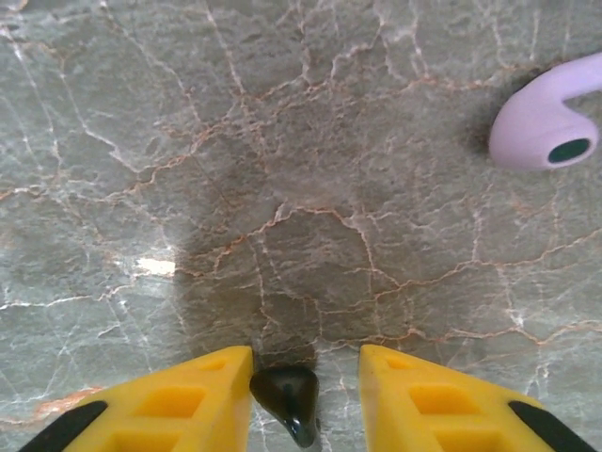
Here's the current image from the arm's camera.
Looking at the picture, what's the actual width of the black earbud seen at (287, 391)? Roughly is fine.
Answer:
18mm
What distance is the black earbud seen at (287, 391) from the camera at? Roughly is fine.
Answer:
85mm
what is distance between the black earbud seen at (287, 391) and the lilac earbud seen at (549, 126)
Roughly is fine.
Answer:
75mm
